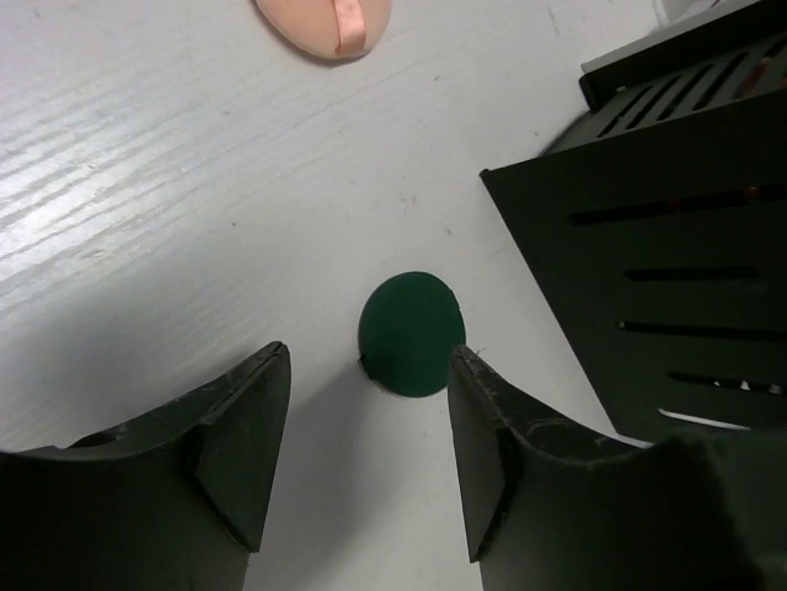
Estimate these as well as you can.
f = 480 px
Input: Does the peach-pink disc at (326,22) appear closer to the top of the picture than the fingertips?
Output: yes
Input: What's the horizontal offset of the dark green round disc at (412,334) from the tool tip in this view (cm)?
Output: right by 1.7 cm
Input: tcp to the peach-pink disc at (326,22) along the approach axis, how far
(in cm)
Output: 10.4 cm
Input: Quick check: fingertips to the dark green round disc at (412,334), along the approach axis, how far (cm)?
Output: 3.6 cm
